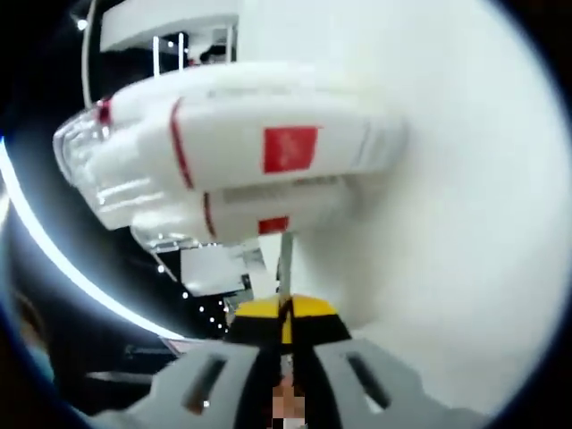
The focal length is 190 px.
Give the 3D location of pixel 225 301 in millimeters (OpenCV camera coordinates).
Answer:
(-1831, 2678, 4983)

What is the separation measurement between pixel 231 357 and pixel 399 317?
0.081 metres

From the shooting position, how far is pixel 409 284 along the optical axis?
6.7cm

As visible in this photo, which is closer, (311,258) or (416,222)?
(416,222)

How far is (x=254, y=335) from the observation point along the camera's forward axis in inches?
2.63

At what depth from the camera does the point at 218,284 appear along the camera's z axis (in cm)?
401.1

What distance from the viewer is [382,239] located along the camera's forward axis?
84mm

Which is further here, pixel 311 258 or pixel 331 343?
pixel 311 258

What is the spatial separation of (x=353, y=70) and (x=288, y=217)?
8.6 centimetres

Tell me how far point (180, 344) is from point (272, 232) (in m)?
0.663

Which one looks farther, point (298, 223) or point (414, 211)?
point (298, 223)

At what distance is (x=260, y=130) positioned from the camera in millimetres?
43

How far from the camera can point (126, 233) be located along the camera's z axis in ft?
8.232

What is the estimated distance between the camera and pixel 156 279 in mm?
3096

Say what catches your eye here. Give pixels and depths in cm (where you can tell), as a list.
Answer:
- white wall (465, 232)
- large white rounded structure (241, 152): 4.5 cm

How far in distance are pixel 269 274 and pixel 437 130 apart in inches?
80.15

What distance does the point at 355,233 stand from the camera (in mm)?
106

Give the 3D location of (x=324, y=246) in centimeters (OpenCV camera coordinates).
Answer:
(3.1, 2.7, 14.8)
